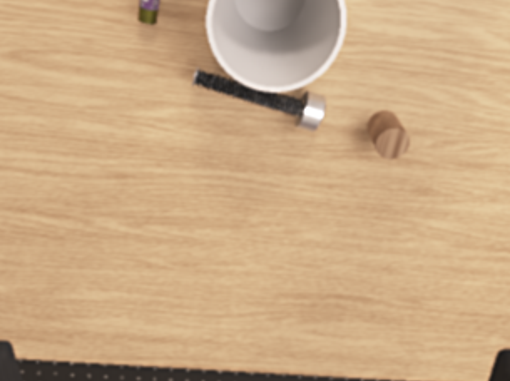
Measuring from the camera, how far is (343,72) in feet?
1.505

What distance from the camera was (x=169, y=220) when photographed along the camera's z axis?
52.6cm

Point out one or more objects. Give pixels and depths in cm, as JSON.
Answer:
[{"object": "cylinder", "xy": [388, 134], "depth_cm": 44.6}, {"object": "cup", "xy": [276, 20], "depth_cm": 43.3}, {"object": "bolt", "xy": [276, 100], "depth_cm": 44.7}]

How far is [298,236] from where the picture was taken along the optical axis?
1.767 ft

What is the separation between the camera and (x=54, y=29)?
437 millimetres

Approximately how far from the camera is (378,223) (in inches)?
20.98

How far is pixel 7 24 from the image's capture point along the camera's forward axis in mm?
434
